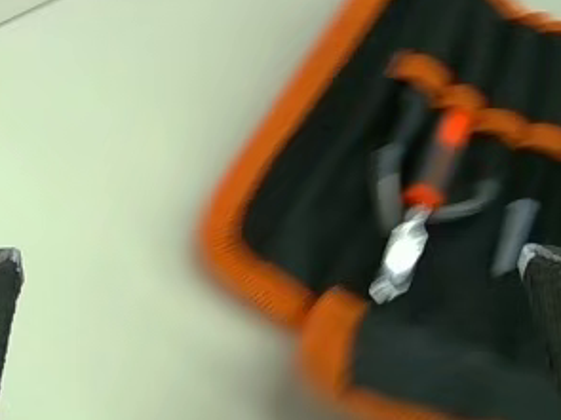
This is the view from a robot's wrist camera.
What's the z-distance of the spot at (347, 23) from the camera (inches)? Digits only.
9.4
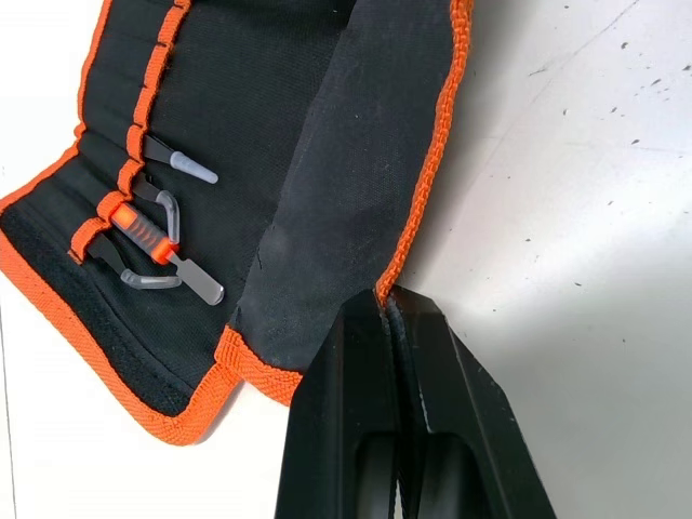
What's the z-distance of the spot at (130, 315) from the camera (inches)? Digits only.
6.0
